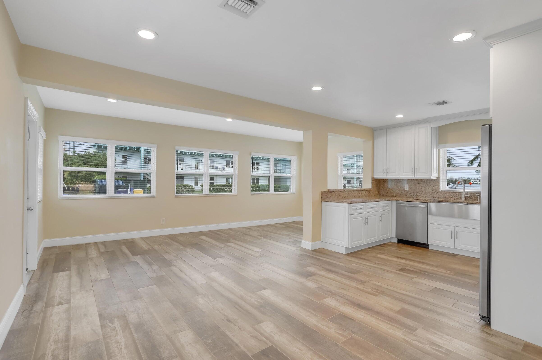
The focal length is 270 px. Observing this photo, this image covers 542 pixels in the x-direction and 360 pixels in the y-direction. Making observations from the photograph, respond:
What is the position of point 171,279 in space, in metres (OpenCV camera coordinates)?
(-1.28, 1.27, 3.50)

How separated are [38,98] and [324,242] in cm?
533

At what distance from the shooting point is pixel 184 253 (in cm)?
472

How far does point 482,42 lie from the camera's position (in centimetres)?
251

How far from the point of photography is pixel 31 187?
3.77 m

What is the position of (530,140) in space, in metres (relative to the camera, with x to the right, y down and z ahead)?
(2.09, -0.32, 2.21)

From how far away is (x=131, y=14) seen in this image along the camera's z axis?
216 cm

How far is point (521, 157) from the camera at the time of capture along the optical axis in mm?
2248

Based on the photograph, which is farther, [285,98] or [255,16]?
[285,98]

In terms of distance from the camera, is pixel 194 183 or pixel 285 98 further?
pixel 194 183

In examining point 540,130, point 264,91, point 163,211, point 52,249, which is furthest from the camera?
point 163,211

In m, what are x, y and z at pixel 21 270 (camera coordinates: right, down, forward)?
(-2.64, 0.96, 2.91)

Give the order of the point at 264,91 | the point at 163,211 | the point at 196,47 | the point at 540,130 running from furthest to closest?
the point at 163,211 → the point at 264,91 → the point at 196,47 → the point at 540,130

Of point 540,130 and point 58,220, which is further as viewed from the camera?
point 58,220

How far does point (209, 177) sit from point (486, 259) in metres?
5.92

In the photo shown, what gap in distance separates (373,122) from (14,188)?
576 centimetres

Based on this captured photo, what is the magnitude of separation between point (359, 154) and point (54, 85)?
687cm

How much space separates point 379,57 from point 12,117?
3.55 m

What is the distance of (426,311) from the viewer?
8.77 ft

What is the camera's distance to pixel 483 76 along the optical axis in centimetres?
328

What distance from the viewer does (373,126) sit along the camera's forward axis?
622 centimetres

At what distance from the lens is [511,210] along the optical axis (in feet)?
7.50

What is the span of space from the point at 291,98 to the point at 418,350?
3455 millimetres
